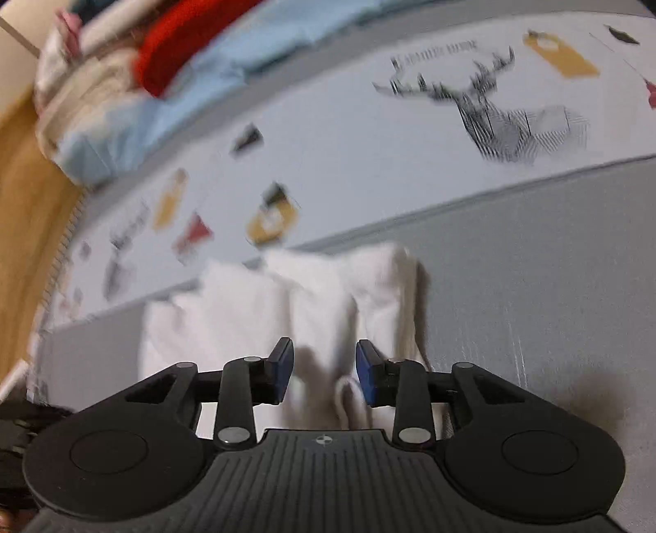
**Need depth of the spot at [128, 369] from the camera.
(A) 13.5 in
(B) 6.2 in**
A

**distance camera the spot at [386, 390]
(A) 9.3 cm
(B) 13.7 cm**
A

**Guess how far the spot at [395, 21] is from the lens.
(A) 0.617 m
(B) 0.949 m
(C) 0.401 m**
C

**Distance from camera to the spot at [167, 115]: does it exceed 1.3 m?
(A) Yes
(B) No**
B

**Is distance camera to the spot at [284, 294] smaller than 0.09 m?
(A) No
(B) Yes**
A

